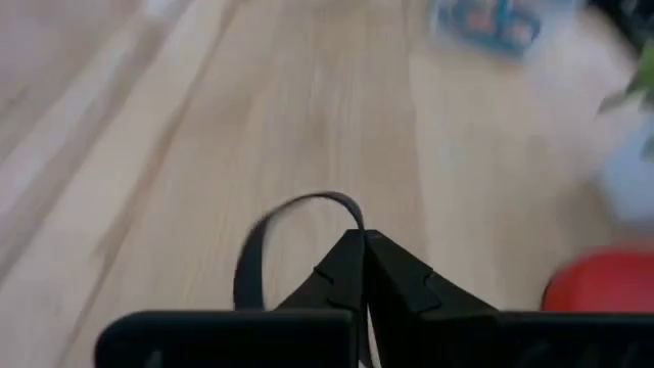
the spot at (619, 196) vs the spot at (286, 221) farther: the spot at (619, 196)
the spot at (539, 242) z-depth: 231 millimetres
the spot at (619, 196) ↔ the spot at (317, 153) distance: 234 millimetres
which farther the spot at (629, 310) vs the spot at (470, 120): the spot at (470, 120)
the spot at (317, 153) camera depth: 250 millimetres
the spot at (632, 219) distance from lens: 243 millimetres
